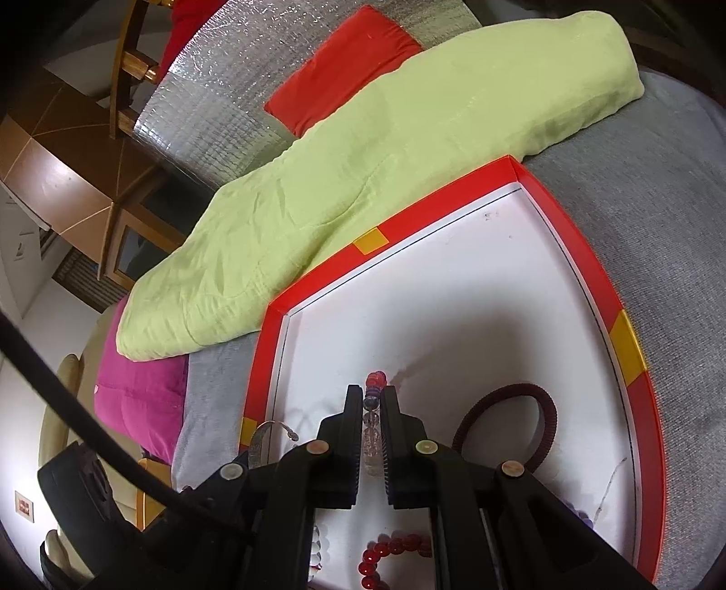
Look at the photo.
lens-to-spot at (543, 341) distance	114 mm
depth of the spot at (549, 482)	83 mm
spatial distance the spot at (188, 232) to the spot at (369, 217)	794 mm
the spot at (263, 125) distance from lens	619 mm
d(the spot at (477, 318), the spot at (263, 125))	818 mm
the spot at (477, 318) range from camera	144 mm
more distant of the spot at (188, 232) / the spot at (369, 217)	the spot at (188, 232)
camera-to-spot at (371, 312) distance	204 mm
